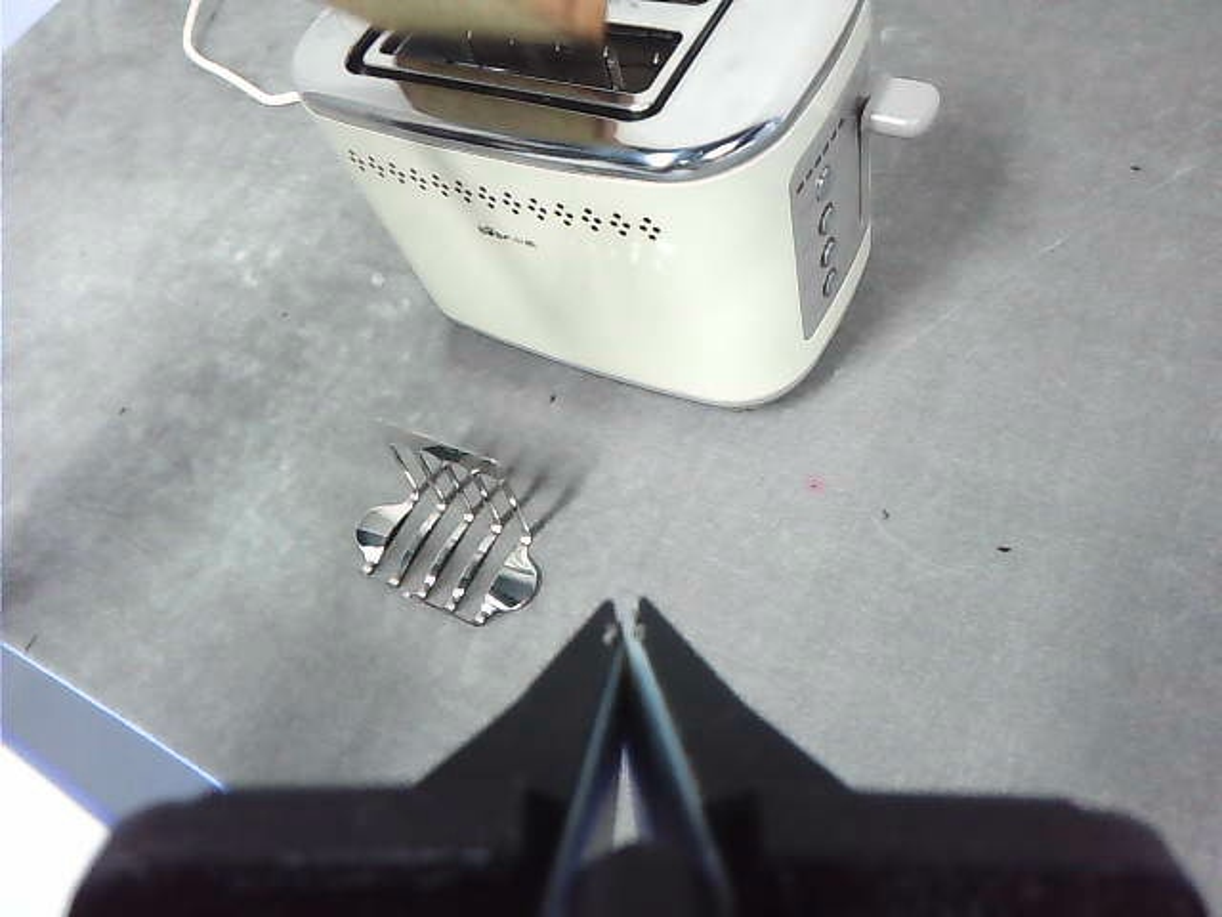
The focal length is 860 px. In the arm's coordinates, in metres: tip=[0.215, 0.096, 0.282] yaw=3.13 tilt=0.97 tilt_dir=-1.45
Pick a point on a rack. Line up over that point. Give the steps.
Rack: pixel (453, 526)
Spot straight below the gripper: (748, 902)
Error right in the picture ≈ -0.145 m
Error up in the picture ≈ 0.180 m
Picture right, in the arm's axes = (cos(yaw), sin(yaw)) = (cos(3.13), sin(3.13)) = (-1.000, 0.012)
Picture up, in the arm's axes = (-sin(yaw), cos(yaw)) = (-0.012, -1.000)
Move = error right * picture right + error up * picture up = -0.145 * (-1.000, 0.012) + 0.180 * (-0.012, -1.000) = (0.143, -0.182) m
New position = tip + move = (0.215, 0.096) + (0.143, -0.182) = (0.358, -0.086) m
Length of the move = sqrt(0.143^2 + (-0.182)^2) = 0.231 m
Already lined up (within 0.02 m)? 0.231 >= 0.02, so no
